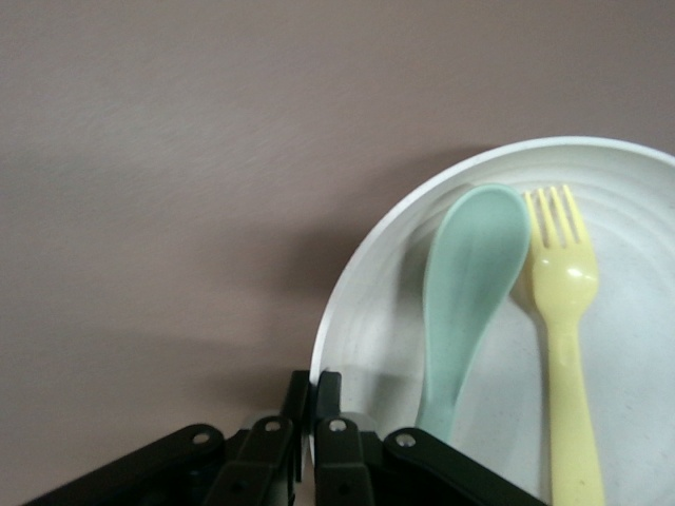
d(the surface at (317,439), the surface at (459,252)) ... 84 mm
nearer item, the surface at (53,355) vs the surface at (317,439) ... the surface at (317,439)
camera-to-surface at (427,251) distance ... 161 mm
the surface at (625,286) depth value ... 170 mm
